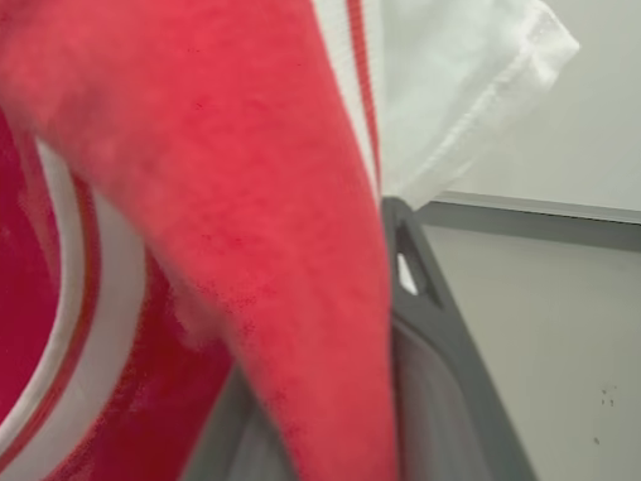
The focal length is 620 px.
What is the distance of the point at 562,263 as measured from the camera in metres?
0.836

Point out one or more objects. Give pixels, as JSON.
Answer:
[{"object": "red cloth", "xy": [186, 89]}]

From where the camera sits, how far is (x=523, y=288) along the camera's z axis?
0.812 metres

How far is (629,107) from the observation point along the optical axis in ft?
2.332

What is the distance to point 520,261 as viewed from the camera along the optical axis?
0.853 metres

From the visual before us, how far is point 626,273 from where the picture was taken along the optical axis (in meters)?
0.803

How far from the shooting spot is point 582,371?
696mm
